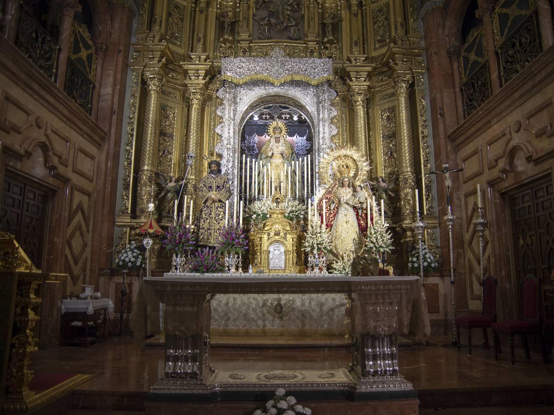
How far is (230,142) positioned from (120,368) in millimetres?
6251

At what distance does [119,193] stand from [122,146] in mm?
1061

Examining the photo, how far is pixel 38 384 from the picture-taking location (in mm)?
4009

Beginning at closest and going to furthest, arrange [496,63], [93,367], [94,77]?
1. [93,367]
2. [496,63]
3. [94,77]

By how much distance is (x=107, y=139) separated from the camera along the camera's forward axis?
882cm

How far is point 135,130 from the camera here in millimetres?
9210

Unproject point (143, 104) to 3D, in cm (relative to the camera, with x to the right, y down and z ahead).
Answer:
(-307, -238, 961)

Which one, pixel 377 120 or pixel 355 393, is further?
pixel 377 120

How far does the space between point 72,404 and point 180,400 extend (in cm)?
113

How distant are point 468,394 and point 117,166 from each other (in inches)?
303

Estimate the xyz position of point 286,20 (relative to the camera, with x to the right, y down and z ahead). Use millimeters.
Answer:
(243, -5035, 11235)

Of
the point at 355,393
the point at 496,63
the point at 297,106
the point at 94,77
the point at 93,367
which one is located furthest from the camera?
the point at 297,106

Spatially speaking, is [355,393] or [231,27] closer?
[355,393]

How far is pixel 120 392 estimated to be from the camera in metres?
3.95

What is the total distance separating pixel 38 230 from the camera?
22.7 feet

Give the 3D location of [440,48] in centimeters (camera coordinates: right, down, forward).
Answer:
(365, -356, 933)

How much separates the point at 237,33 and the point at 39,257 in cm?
753

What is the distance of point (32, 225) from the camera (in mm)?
6716

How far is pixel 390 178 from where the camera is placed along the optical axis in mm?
9648

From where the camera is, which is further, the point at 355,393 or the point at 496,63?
the point at 496,63

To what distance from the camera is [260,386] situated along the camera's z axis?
3863 millimetres

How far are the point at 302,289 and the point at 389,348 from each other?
39.5 inches

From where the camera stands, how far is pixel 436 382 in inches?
170
